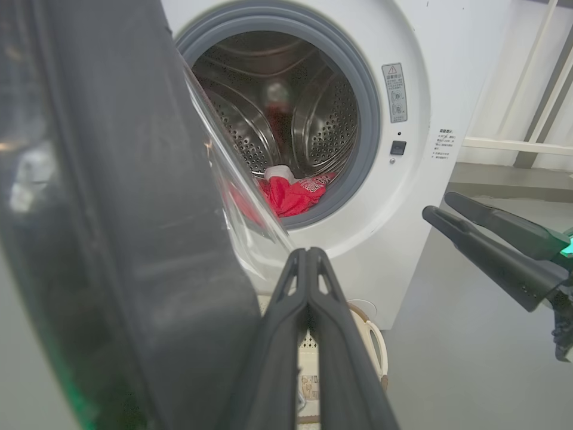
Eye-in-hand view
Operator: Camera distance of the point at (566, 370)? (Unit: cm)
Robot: 57.9
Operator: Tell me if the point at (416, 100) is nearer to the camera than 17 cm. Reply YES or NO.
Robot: NO
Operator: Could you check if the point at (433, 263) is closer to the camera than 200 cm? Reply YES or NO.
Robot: YES
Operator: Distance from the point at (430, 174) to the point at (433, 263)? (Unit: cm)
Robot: 54.0
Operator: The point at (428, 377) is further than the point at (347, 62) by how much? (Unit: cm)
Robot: 22.5
